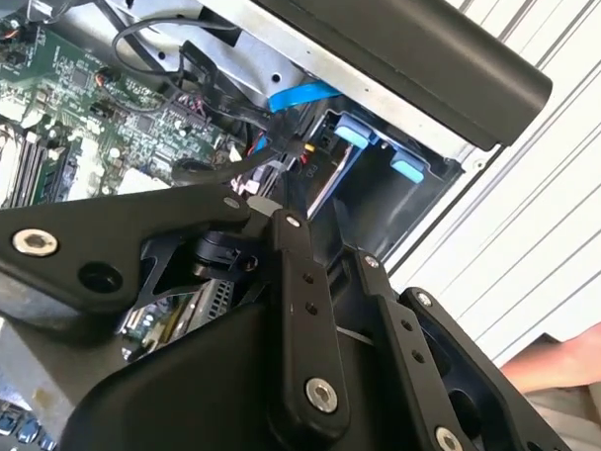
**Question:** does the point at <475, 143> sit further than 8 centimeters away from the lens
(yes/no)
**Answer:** Yes

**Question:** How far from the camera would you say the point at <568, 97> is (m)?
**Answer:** Approximately 0.31 meters

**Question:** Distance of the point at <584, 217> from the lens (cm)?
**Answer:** Approximately 36 centimeters

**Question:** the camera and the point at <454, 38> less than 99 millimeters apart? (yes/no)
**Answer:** No

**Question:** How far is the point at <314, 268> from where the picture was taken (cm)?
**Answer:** Approximately 10 centimeters

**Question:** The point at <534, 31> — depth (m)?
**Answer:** Approximately 0.29 meters

